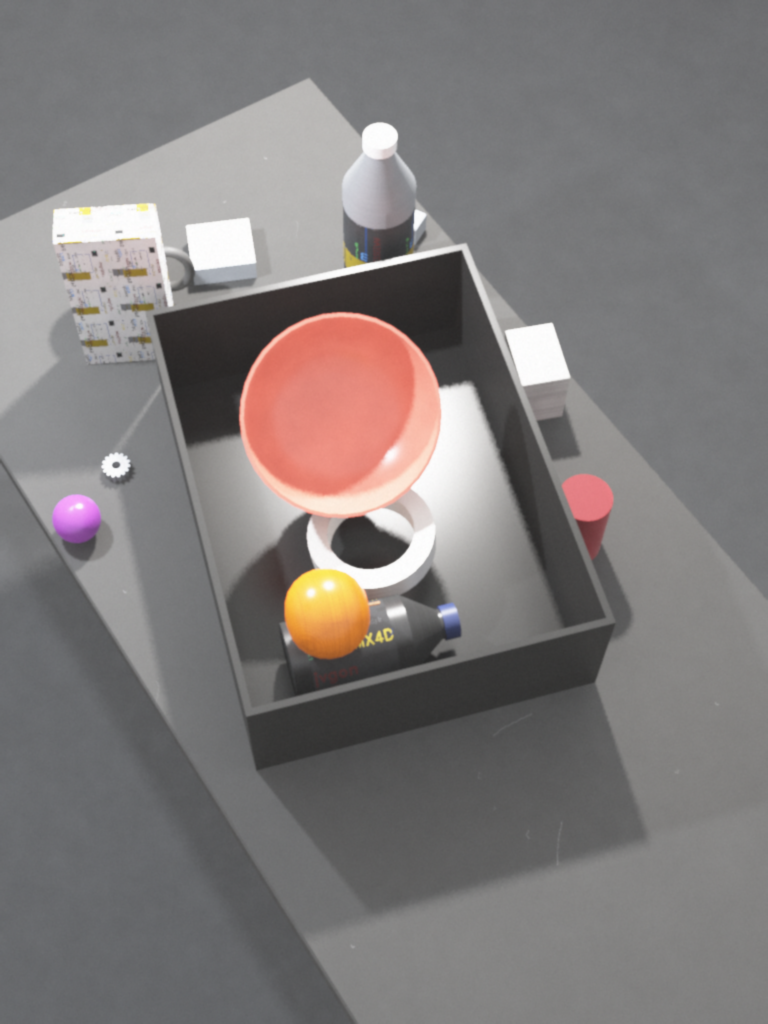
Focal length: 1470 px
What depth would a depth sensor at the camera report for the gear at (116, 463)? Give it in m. That's 1.37 metres.
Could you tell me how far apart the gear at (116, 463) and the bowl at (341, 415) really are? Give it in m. 0.23 metres
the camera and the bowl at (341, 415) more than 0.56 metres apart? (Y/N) Y
